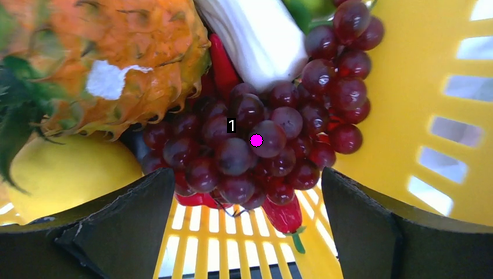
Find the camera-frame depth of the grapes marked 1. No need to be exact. Roughly 14 cm
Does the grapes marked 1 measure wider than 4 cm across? No
